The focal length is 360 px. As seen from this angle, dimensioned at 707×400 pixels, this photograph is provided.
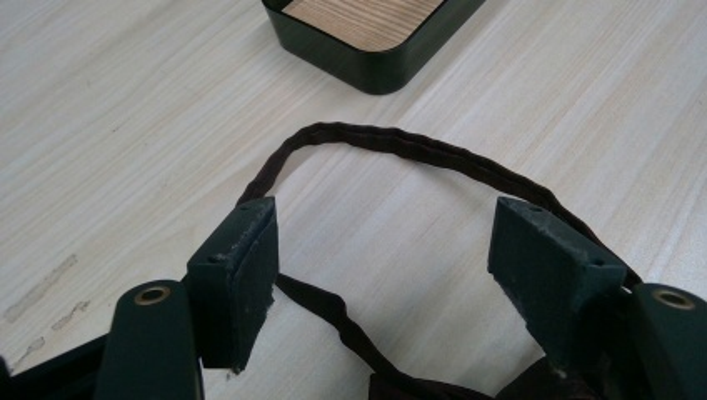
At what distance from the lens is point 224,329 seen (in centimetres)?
6.8

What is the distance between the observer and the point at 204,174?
19.2 centimetres

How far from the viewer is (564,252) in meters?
0.07

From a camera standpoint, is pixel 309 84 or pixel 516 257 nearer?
pixel 516 257

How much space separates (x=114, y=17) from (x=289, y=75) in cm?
15.8

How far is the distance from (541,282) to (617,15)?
20.8 cm

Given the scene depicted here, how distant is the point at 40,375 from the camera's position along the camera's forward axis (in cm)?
5.7

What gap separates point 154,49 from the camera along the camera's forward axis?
243 millimetres

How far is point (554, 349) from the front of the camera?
77 millimetres

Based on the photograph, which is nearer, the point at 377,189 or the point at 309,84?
the point at 377,189

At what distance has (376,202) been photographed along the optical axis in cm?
17.3

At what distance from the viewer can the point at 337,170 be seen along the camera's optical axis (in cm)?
18.3

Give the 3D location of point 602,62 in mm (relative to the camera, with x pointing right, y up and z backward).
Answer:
(134, 74, -193)

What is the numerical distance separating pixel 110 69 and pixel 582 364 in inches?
11.52

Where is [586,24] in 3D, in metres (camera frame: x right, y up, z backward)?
(0.134, 0.102, -0.207)

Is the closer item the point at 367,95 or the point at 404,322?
the point at 404,322

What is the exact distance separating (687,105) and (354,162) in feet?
0.54

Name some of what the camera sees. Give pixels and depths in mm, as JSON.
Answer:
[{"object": "dark strap", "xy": [392, 142], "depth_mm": 183}]
